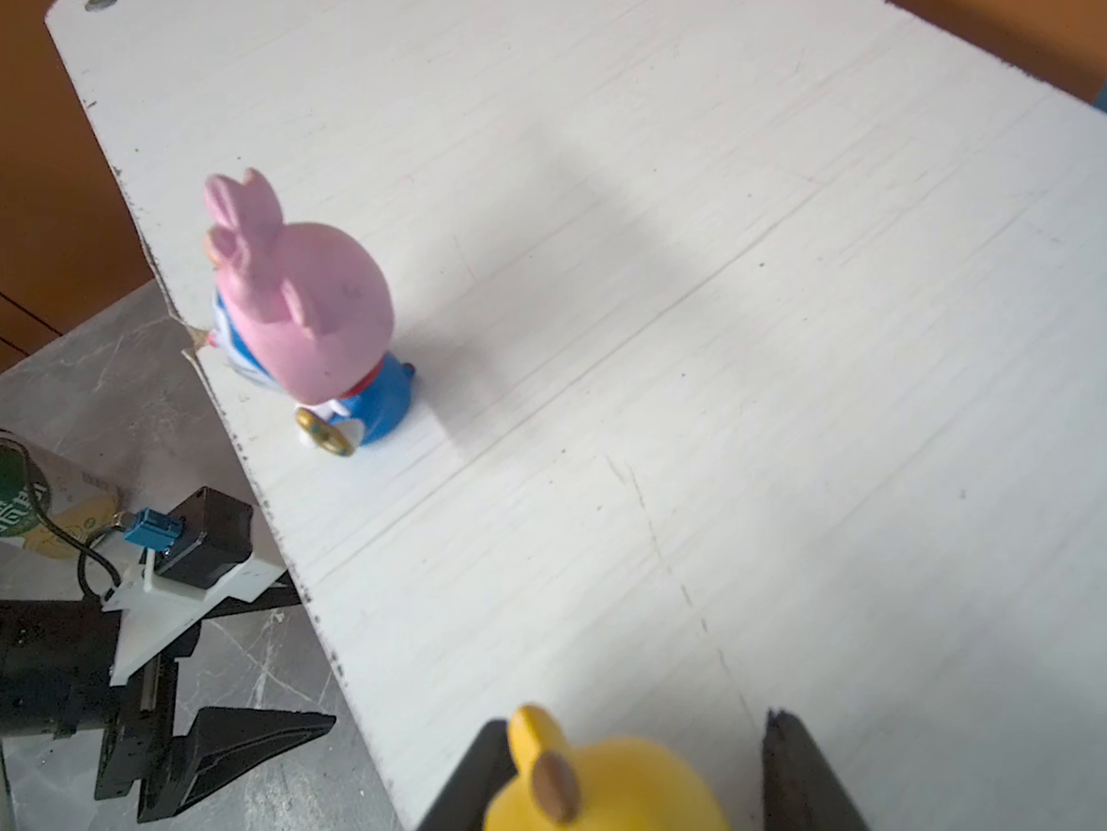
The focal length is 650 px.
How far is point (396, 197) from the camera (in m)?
0.170
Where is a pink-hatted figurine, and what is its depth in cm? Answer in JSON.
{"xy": [302, 329], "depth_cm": 10.0}
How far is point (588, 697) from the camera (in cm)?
10.6
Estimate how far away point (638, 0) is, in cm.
19.9
